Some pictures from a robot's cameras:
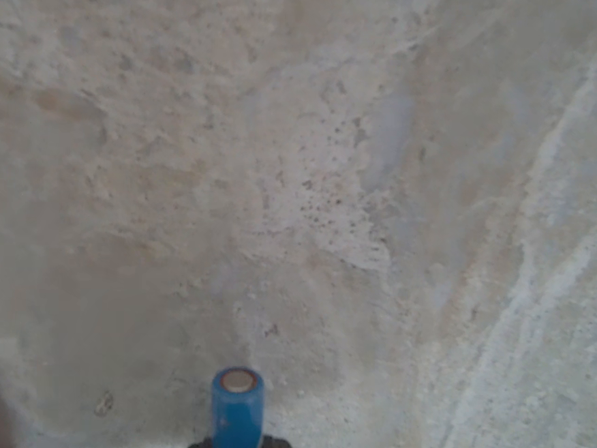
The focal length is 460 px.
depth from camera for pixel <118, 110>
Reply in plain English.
I'd say 8.1cm.

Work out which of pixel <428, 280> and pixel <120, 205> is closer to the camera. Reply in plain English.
It's pixel <120, 205>.

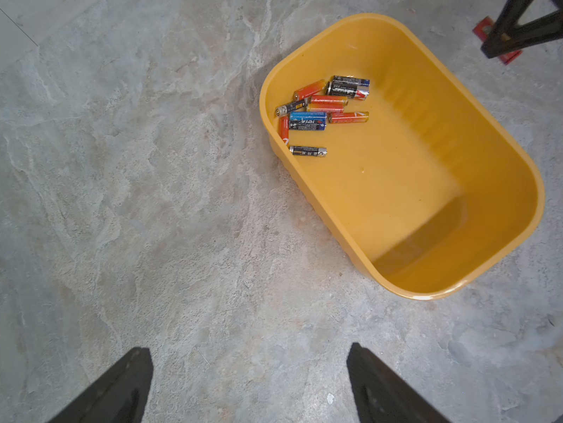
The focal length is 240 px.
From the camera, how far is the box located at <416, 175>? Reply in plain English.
It's roughly 28.4cm from the lens.

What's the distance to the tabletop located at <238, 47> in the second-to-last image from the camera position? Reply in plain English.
About 8.6cm from the camera.

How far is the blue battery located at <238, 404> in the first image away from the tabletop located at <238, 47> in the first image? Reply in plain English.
About 6.2cm, straight-line.

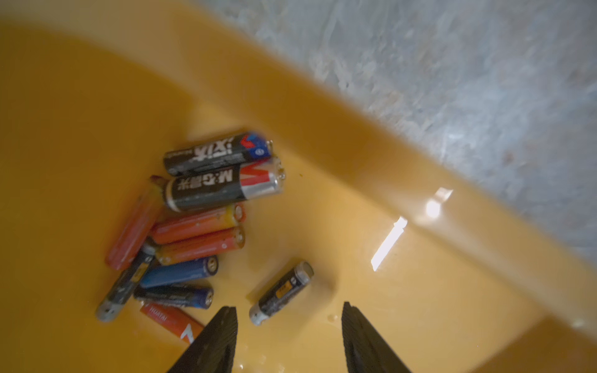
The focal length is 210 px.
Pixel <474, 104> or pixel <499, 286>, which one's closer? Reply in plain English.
Pixel <474, 104> is closest.

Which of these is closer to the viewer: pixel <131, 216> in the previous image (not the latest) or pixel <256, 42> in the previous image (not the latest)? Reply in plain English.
That's pixel <131, 216> in the previous image (not the latest).

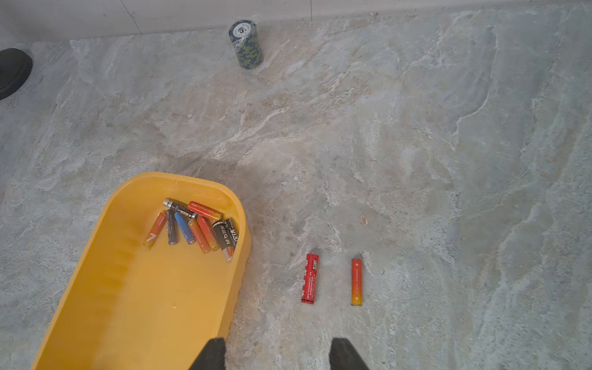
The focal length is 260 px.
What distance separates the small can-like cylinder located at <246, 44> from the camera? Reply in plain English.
The camera is 38.1cm from the small can-like cylinder located at <246, 44>.

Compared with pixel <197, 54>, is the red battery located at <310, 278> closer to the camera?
Yes.

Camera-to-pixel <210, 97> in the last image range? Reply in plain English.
The camera is 40.7cm from pixel <210, 97> in the last image.

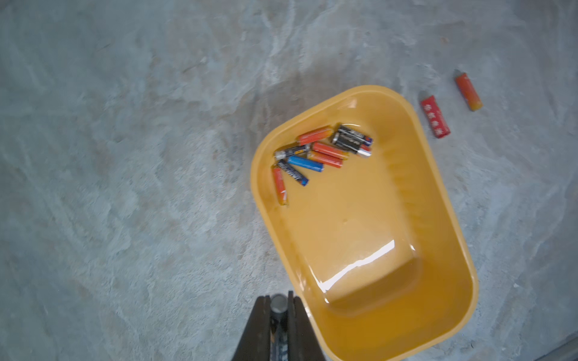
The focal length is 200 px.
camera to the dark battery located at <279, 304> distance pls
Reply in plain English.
Roughly 8.6cm from the viewpoint.

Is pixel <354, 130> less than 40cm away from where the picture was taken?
Yes.

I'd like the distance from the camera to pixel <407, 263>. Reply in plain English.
25.7cm or so.

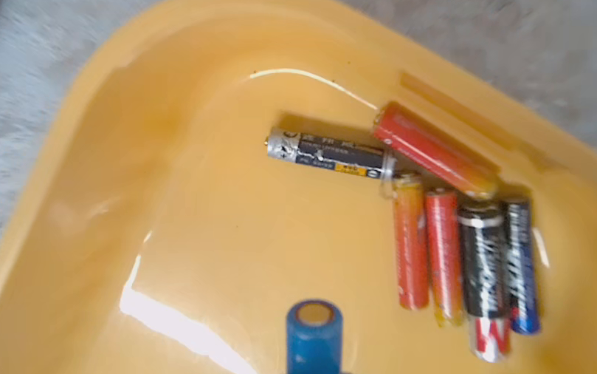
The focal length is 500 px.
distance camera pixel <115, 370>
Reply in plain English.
The camera is 21.0cm from pixel <115, 370>.

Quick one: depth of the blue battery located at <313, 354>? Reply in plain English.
Roughly 9.0cm.

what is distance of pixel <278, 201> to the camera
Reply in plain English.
Close to 18.4cm.

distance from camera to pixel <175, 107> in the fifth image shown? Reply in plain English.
Somewhere near 24.4cm.

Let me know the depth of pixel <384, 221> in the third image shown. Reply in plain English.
8.7cm or so.

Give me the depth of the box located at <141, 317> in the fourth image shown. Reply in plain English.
Approximately 28.5cm.

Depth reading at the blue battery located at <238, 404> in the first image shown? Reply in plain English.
Looks like 8.5cm.

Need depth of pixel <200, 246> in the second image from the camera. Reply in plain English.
Looks like 26.0cm.

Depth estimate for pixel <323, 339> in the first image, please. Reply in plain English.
I'd say 11.3cm.

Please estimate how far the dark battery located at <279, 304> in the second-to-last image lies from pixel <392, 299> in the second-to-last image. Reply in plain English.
Around 23.6cm.

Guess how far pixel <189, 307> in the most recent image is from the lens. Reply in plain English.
Maybe 19.9cm.

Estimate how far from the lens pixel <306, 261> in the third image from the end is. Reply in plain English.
That's 28.1cm.

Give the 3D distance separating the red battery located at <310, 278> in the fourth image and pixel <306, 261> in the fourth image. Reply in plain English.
Around 1.8cm.

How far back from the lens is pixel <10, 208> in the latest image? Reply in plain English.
Approximately 20.4cm.

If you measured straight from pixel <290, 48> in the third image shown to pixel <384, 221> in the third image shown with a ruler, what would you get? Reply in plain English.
Best guess: 7.2cm.

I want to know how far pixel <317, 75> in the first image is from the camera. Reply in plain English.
Estimated at 9.5cm.

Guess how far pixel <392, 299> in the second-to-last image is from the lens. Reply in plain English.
Approximately 25.5cm.

